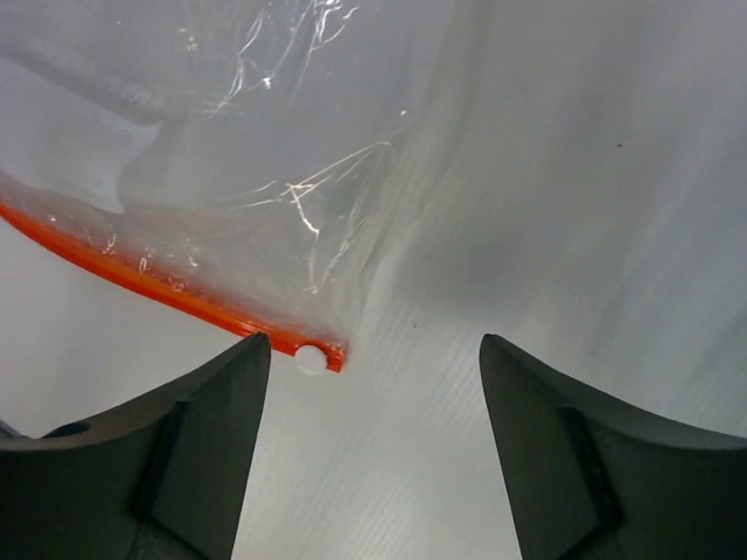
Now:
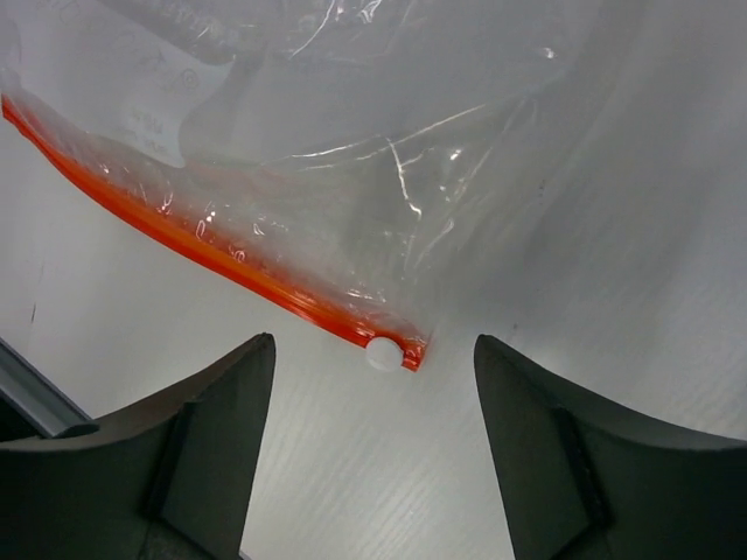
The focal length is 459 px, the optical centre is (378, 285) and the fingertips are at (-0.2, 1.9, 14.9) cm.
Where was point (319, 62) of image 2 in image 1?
[232, 120]
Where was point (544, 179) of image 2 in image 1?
[421, 203]
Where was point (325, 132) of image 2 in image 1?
[240, 177]
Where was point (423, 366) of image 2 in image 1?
[345, 368]
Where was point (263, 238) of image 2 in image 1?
[198, 269]
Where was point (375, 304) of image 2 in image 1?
[297, 317]
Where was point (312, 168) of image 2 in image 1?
[231, 208]
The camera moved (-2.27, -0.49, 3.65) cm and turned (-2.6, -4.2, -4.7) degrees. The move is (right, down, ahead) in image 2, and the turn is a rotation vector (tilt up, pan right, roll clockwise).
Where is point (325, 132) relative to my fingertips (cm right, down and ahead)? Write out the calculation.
Match in image 1: (240, 177)
Lens distortion: small
Corrected for the turn = (240, 177) rotated by (2.6, 4.2, 4.7) degrees = (285, 147)
Shift in x = 285 - 325 = -40 px
Pixels from centre = 285 - 378 = -93 px
Depth = (focal length · move right - pixels from centre · move ahead) / shift = (459 · (-2.27) - (-93) · 3.65) / (-40) = (-1041.93 - (-339.45)) / (-40) = -702.48 / (-40) = 17.6 cm
Right of the camera = (x - centre x) · depth / focal length = (325 - 378) · 17.6 / 459 = -2.0 cm
Down from the camera = (y - centre y) · depth / focal length = (132 - 285) · 17.6 / 459 = -5.9 cm
From the fingertips = (right, down, depth) - fingertips = (-2.0, -5.9, 17.6) - (-0.2, 1.9, 14.9) = (-1.8, -7.8, 2.7) cm
Between the fingers? no
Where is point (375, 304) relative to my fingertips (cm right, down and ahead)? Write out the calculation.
Match in image 1: (297, 317)
Lens distortion: small
Corrected for the turn = (297, 317) rotated by (2.6, 4.2, 4.7) degrees = (330, 291)
Shift in x = 330 - 375 = -45 px
Pixels from centre = 330 - 378 = -48 px
Depth = (focal length · move right - pixels from centre · move ahead) / shift = (459 · (-2.27) - (-48) · 3.65) / (-45) = (-1041.93 - (-175.2)) / (-45) = -866.73 / (-45) = 19.3 cm
Right of the camera = (x - centre x) · depth / focal length = (375 - 378) · 19.3 / 459 = -0.1 cm
Down from the camera = (y - centre y) · depth / focal length = (304 - 285) · 19.3 / 459 = 0.8 cm
From the fingertips = (right, down, depth) - fingertips = (-0.1, 0.8, 19.3) - (-0.2, 1.9, 14.9) = (0.1, -1.1, 4.4) cm
Between the fingers? no
